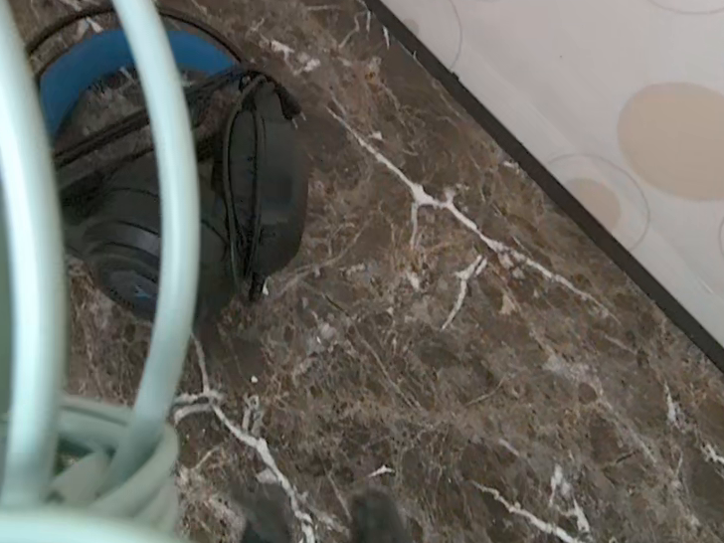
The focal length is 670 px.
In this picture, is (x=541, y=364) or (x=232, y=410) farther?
(x=541, y=364)

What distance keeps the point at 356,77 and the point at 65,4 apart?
23.5 cm

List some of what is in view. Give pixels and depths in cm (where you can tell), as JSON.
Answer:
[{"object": "black headphones", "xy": [276, 183], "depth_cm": 38.8}, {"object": "pale green cable", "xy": [33, 182]}]

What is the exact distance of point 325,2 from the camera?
55.4cm

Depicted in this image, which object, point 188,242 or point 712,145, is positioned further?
point 712,145

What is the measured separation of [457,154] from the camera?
562 millimetres

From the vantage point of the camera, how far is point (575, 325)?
560 millimetres

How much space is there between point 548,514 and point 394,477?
0.383 ft

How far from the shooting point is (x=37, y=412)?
0.305ft

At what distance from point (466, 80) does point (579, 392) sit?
0.268 meters

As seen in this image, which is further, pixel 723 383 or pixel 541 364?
pixel 723 383

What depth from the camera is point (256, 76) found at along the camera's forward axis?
44.2 cm

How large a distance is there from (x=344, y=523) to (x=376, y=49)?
13.56 inches

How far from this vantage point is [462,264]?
1.759ft

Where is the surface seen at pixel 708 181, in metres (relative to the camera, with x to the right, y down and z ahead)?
(0.271, -0.071, 0.538)

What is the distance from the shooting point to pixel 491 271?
0.543 meters

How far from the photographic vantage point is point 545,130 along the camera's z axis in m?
0.598

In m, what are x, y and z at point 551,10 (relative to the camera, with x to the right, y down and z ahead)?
(0.150, -0.197, 0.516)
